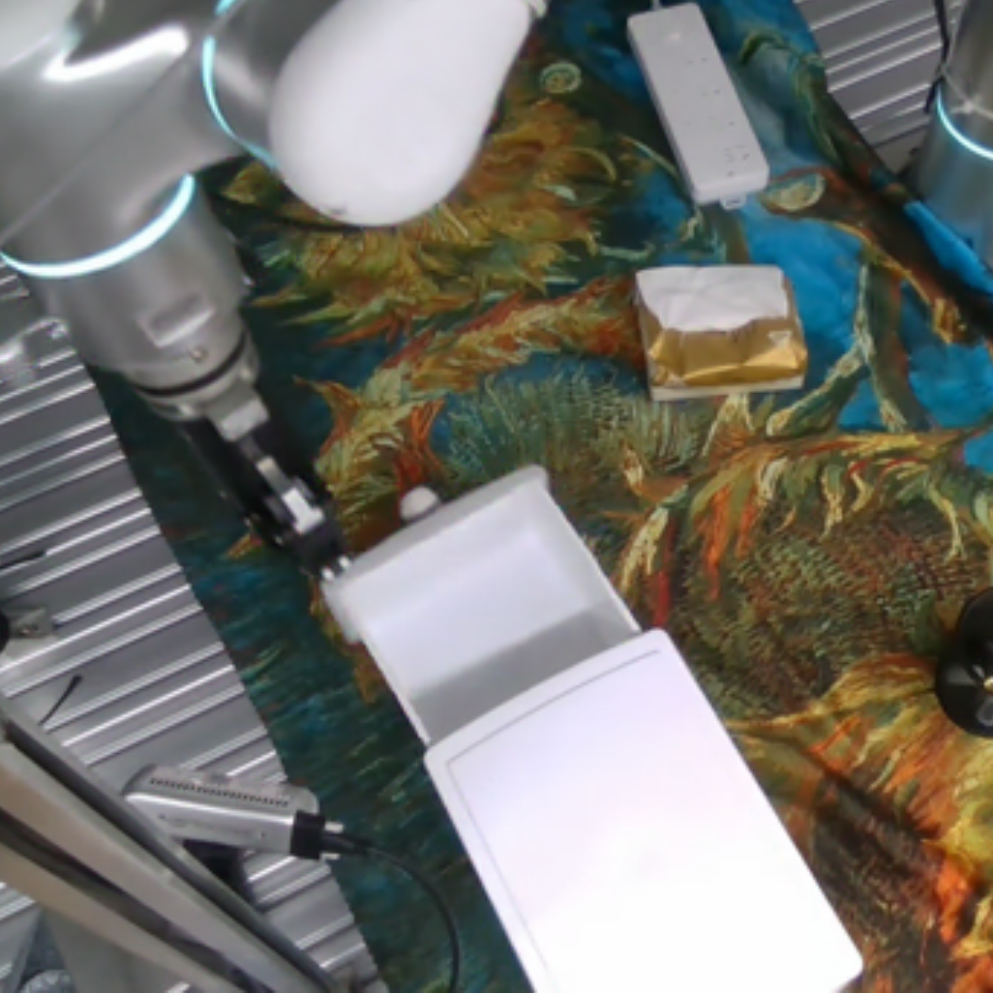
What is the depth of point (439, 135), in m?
0.578
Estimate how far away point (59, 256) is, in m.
0.629
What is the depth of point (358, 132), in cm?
55.2
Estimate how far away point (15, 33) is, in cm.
54.9
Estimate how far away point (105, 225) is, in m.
0.623
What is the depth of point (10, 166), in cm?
58.7
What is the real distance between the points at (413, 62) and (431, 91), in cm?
1.5
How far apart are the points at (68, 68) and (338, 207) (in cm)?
12.7
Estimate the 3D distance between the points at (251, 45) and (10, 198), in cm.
13.9
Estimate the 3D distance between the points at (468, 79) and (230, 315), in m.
0.213
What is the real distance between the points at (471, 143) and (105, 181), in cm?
17.0
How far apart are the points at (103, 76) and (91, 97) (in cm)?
1.1
